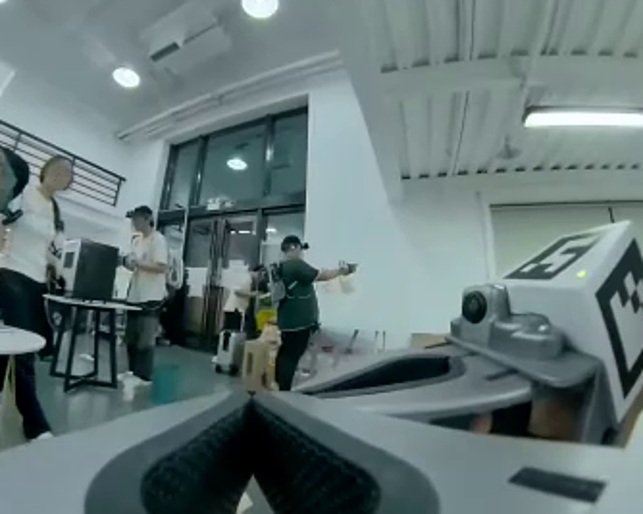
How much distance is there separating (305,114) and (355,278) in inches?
118.05

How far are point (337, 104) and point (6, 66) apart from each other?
623.2 cm

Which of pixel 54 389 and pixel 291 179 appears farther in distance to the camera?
pixel 291 179

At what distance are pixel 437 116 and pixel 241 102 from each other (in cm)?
358.0

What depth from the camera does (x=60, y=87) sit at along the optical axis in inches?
149.80

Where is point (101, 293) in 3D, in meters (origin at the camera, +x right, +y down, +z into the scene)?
(-1.640, 0.299, 1.766)

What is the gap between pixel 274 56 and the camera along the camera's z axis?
4.304m

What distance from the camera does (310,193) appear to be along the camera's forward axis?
159.72 inches

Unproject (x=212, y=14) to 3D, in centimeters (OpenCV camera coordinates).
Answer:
(-145.0, -378.0, 342.9)

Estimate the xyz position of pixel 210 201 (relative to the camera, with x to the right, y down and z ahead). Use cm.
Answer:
(-195.2, -101.6, 485.6)

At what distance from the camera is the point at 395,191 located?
351.6 centimetres

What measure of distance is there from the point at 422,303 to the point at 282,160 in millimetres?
3100

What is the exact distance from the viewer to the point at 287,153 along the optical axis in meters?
4.723

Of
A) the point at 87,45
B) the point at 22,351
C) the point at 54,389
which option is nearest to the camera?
the point at 22,351

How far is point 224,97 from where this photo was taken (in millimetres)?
4560

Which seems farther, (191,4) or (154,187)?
(154,187)

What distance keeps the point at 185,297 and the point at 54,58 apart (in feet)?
17.831

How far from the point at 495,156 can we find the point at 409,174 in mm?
1208

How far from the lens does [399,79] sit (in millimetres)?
1975

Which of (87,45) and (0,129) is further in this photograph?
(87,45)

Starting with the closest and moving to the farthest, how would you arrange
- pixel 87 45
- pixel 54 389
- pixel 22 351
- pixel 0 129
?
1. pixel 22 351
2. pixel 54 389
3. pixel 0 129
4. pixel 87 45

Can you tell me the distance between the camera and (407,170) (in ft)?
11.486

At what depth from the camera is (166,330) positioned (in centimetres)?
449.9
